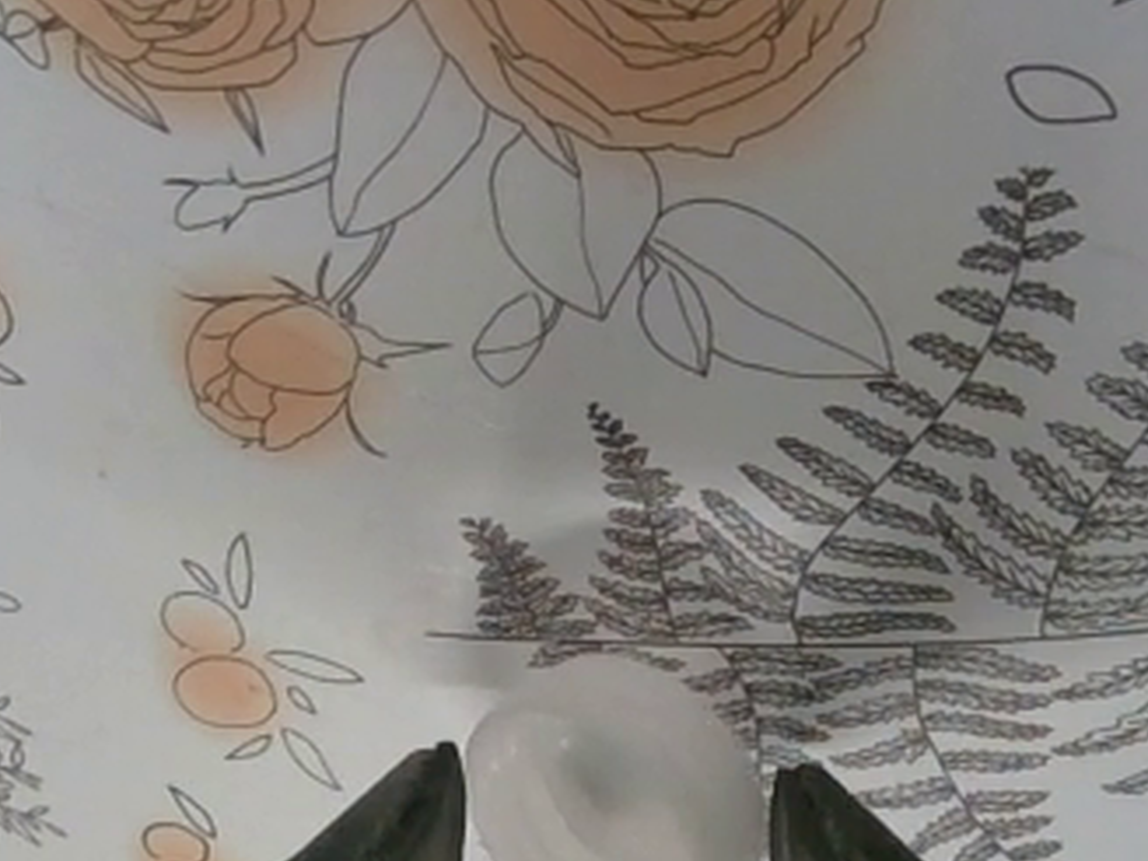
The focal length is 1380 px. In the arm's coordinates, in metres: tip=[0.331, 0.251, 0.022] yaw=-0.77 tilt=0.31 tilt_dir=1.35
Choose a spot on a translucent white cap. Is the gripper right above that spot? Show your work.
Translucent white cap: at (610, 789)
Where the gripper would land: (620, 759)
Offset right in the picture ≈ -0.001 m
Offset up in the picture ≈ -0.004 m
Picture right, in the arm's axes = (cos(yaw), sin(yaw)) = (cos(-0.77), sin(-0.77)) = (0.718, -0.696)
Picture up, in the arm's axes = (-sin(yaw), cos(yaw)) = (0.696, 0.718)
Move = offset right · picture right + offset up · picture up = -0.001 · (0.718, -0.696) + (-0.004) · (0.696, 0.718) = (-0.004, -0.002) m
New position = tip + move = (0.331, 0.251) + (-0.004, -0.002) = (0.327, 0.249) m
Length of the move = √((-0.004)² + (-0.002)²) = 0.004 m
Lined up (within 0.02 m)? 0.004 < 0.02, so yes
